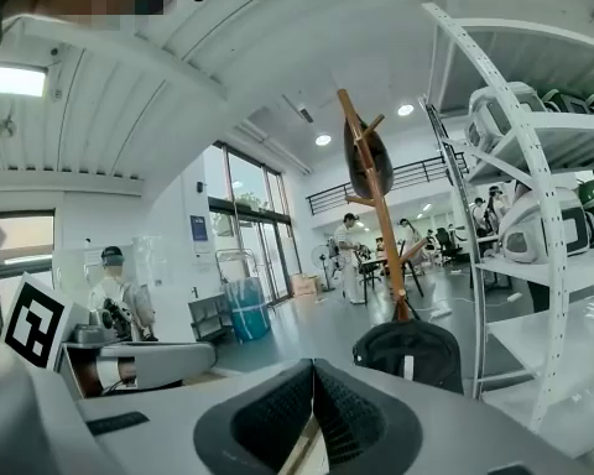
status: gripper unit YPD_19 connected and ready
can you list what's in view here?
there's a gripper, a wooden coat stand, a white metal shelf with bags on it, a black and white marker, big windows, a railing and several people.
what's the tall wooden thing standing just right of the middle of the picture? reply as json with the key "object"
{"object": "coat rack"}
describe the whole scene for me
it's a wide, distorted view of a bright indoor workspace with white walls, a high ceiling and tall windows. a dark gripper is at the bottom, with a wooden stand in front of it and white shelves holding bags on the right. several people are around the room, some of them near tables in the background.
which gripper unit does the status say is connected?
the connected gripper unit is YPD_19.
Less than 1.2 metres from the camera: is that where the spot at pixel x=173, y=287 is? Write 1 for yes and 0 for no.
0
